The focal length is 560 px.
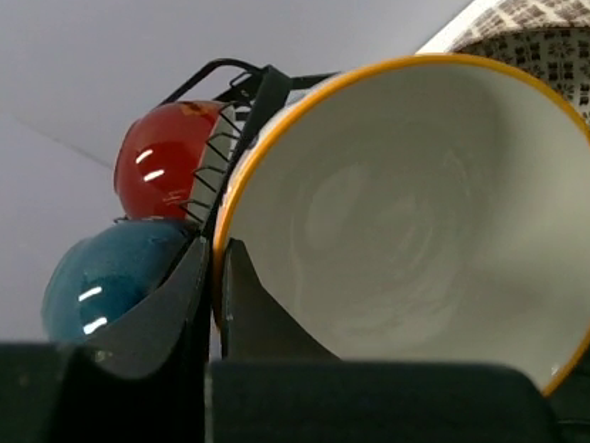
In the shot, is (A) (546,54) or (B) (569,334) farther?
(A) (546,54)

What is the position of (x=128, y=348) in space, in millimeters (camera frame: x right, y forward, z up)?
(-23, 76, -17)

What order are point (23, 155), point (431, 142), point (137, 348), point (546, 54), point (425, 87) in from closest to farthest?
point (137, 348), point (425, 87), point (431, 142), point (546, 54), point (23, 155)

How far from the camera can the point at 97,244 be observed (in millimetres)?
295

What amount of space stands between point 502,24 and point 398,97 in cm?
5.2

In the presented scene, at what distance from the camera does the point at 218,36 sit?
513 millimetres

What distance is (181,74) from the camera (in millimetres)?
546

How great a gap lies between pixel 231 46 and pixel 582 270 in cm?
42.1

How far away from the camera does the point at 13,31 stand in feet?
1.669

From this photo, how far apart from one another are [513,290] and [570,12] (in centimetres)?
8.7

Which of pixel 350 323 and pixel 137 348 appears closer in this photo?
pixel 137 348

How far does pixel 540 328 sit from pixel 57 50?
50.8cm

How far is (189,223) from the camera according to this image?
313 millimetres

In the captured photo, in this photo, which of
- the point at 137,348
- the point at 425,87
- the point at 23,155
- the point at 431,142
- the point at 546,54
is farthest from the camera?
the point at 23,155

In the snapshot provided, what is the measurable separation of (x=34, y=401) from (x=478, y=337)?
17.3 centimetres

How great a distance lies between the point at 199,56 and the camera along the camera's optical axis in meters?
0.530

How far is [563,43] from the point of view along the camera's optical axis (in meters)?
0.238

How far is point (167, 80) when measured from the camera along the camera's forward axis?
1.811ft

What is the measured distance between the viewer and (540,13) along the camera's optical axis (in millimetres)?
176

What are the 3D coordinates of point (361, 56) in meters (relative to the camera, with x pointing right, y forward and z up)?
(0.063, 0.532, 0.159)

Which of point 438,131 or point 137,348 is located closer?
point 137,348

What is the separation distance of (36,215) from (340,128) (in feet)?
1.592

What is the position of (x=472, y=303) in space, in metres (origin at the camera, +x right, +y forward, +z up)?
(0.058, 0.190, -0.026)
